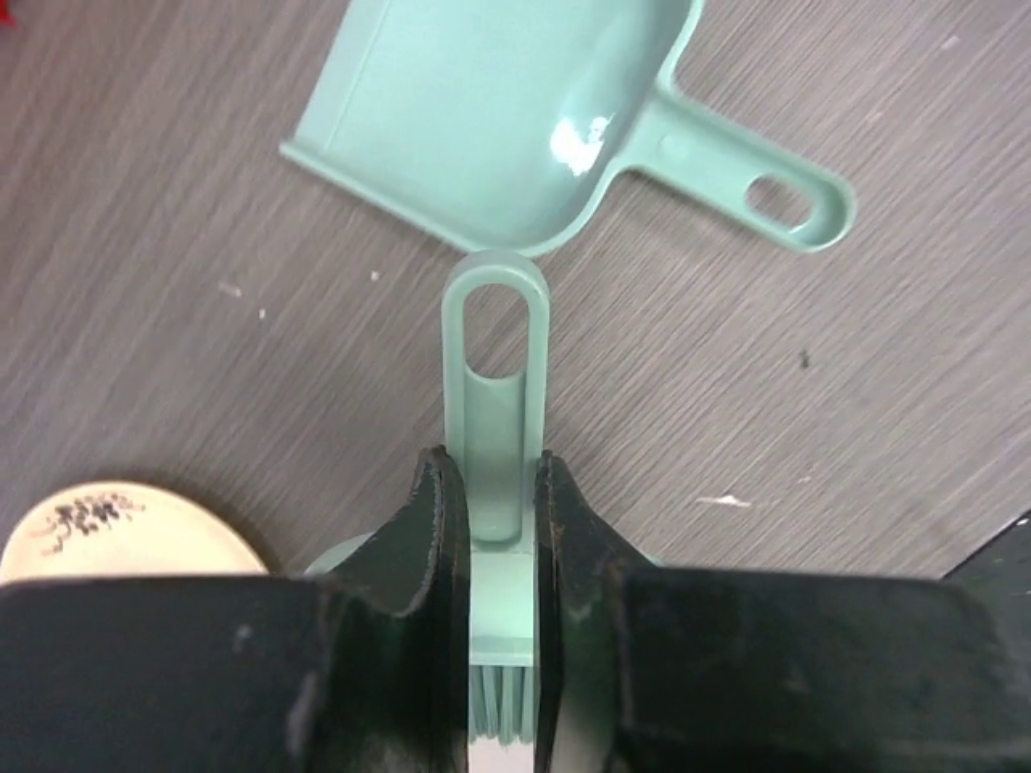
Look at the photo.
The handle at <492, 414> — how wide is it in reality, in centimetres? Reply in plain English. I'd put it at 2.1cm.
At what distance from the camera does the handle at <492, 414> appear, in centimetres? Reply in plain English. Around 14.2cm.
